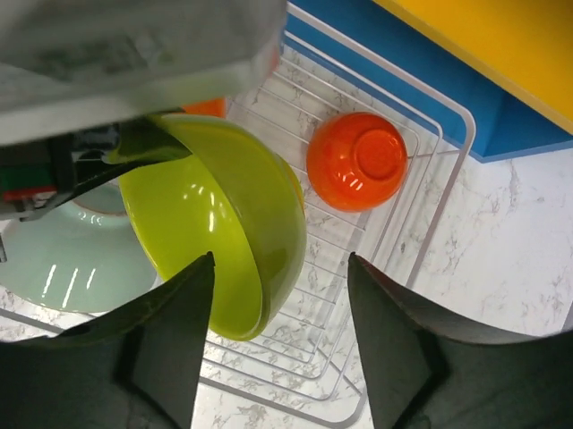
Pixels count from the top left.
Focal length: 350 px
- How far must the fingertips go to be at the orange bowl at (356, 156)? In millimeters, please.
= 209
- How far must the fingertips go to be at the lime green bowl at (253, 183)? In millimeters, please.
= 39
